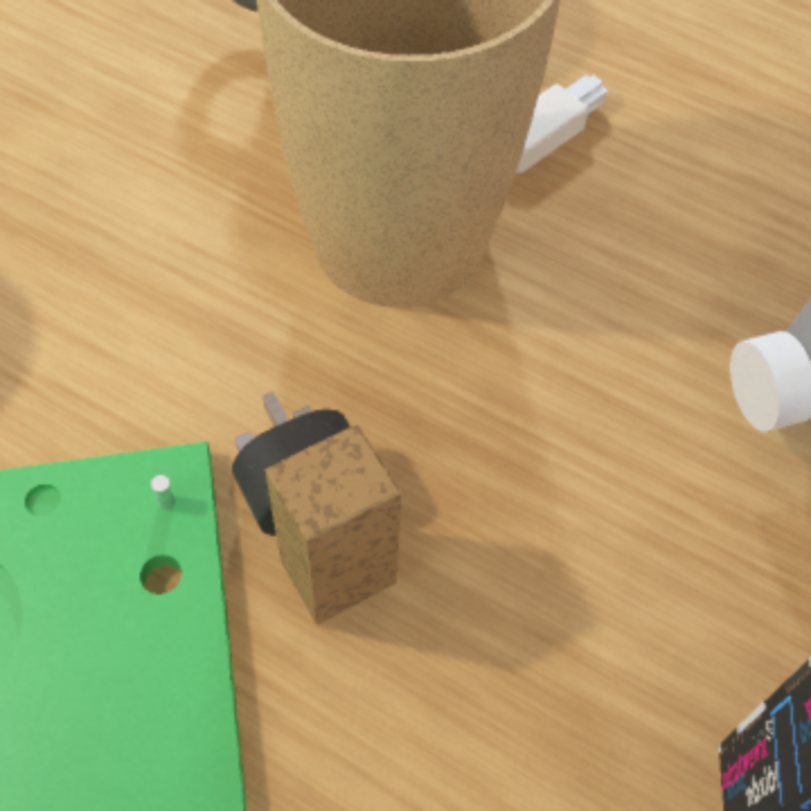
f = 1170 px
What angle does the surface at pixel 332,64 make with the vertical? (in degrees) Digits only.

1

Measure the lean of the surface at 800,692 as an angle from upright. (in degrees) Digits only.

0

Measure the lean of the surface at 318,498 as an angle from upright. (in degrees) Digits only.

90

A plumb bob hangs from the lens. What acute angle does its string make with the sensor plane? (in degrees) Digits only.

60

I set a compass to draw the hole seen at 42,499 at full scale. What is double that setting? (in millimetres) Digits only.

12

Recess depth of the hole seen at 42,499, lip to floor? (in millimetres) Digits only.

3

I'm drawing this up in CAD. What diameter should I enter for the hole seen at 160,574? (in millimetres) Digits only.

13

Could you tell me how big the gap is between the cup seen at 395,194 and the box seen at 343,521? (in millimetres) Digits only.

78

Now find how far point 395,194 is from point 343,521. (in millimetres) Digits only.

109

